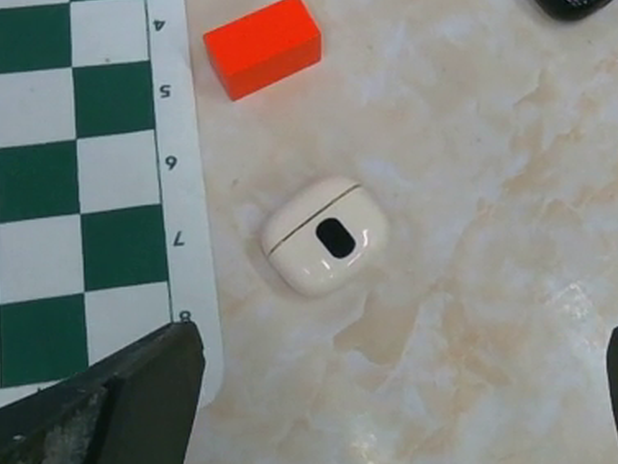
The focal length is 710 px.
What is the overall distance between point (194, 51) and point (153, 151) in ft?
0.18

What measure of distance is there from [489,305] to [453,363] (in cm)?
3.2

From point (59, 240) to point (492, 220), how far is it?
0.20 meters

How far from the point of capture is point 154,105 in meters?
0.35

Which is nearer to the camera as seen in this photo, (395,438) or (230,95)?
(395,438)

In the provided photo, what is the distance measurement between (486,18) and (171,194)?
0.606ft

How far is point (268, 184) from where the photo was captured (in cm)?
34.3

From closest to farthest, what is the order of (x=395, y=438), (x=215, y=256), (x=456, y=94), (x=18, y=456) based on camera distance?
1. (x=18, y=456)
2. (x=395, y=438)
3. (x=215, y=256)
4. (x=456, y=94)

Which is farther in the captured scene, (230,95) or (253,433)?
(230,95)

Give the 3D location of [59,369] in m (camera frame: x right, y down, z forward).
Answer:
(-0.106, 0.060, 0.319)

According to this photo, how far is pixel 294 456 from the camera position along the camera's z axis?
0.31m

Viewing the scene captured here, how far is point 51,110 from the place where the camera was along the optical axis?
354 millimetres

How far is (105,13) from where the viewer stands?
36.9cm

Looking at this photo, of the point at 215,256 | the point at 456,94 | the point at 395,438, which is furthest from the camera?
the point at 456,94

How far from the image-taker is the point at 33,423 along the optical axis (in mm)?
95

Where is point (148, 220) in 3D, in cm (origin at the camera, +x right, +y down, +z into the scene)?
(-7.2, -0.5, 33.8)

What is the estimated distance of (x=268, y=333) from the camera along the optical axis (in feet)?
1.06

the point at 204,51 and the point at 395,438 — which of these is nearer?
the point at 395,438

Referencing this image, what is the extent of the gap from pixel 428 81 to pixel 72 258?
0.19m

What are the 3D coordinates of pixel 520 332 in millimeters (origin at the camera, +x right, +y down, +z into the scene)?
(99, 47, 320)

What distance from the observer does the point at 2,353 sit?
12.67 inches

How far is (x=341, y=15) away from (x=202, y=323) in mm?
171

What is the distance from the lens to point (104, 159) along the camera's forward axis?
1.138 feet
